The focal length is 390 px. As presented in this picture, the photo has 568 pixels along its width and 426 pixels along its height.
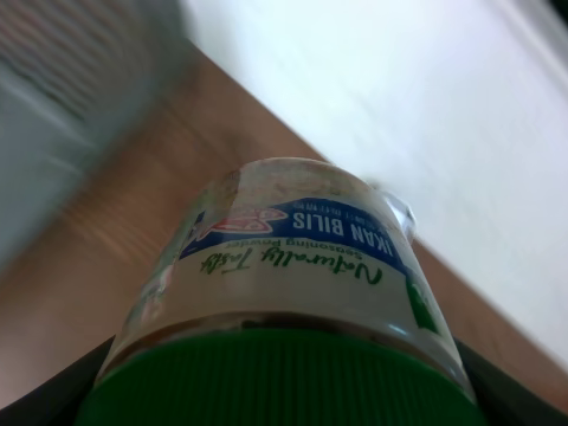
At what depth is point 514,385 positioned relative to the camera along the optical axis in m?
0.067

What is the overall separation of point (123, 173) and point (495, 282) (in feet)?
2.353

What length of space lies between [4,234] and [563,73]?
2.114 ft

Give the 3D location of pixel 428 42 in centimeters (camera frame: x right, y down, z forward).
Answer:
(17.3, -20.5, 46.1)

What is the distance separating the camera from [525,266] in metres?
0.703

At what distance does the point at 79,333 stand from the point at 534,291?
785 millimetres

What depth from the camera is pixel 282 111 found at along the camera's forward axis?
0.643 metres

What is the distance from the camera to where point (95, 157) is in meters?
0.498

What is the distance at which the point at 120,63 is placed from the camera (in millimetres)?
542

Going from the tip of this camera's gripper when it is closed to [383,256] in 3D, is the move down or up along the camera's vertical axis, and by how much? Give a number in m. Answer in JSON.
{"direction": "up", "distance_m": 0.026}

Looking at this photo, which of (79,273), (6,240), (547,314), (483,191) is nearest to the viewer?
(6,240)

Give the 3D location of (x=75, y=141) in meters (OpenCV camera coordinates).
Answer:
(-0.259, -0.088, 0.467)

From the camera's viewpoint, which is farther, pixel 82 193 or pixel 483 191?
pixel 483 191

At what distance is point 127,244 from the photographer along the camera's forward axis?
0.494 m

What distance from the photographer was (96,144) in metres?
0.497

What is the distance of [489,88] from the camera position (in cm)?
47.4

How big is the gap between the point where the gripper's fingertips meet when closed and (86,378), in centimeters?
4.2

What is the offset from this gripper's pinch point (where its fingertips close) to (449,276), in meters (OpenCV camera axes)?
(0.343, 0.097, 0.702)

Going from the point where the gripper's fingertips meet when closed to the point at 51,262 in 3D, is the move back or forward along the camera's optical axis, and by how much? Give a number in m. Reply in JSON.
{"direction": "forward", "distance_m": 0.349}

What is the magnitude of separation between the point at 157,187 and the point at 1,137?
187 millimetres

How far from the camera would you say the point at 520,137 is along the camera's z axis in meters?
0.509

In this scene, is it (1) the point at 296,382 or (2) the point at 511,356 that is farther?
(2) the point at 511,356

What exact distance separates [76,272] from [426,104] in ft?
1.640

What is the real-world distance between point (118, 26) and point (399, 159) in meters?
0.469

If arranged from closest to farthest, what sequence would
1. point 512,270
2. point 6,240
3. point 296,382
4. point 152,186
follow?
point 296,382 → point 6,240 → point 152,186 → point 512,270

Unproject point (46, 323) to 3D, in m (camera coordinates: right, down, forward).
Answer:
(-0.269, 0.125, 0.426)

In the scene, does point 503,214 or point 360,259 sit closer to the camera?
point 360,259
